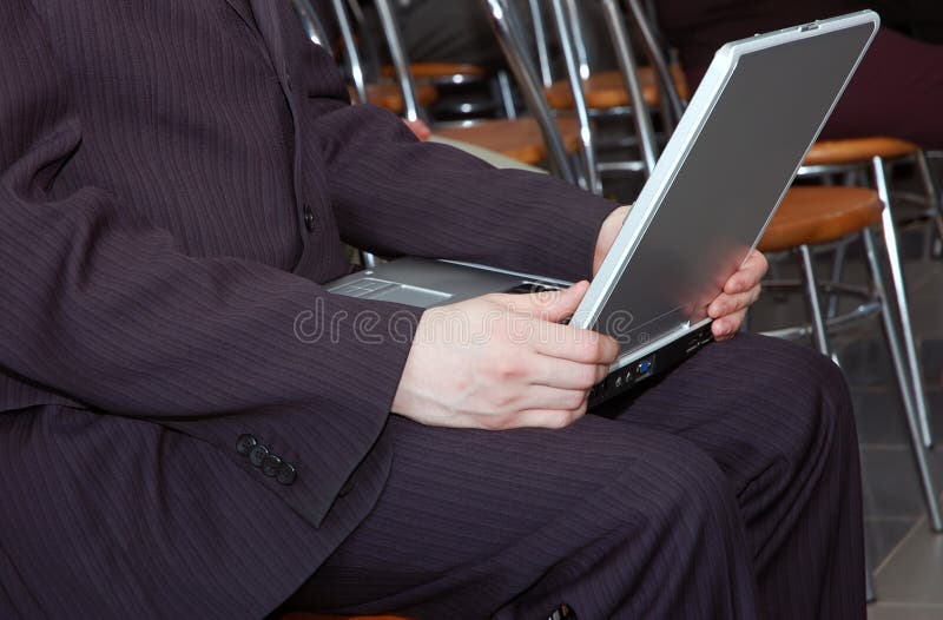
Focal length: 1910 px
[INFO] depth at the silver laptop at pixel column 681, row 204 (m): 1.336
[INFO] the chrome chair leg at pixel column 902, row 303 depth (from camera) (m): 2.451
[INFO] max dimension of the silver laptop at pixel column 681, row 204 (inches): 15.6
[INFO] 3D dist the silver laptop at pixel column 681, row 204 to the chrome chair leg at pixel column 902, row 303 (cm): 118.8
